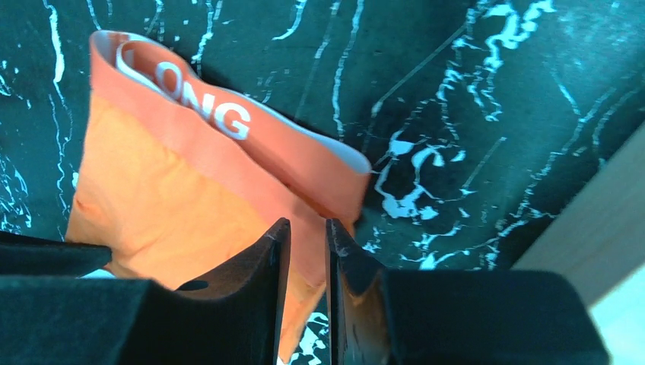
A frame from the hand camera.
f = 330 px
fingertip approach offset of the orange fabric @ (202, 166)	1.6 inches
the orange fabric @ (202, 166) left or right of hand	left
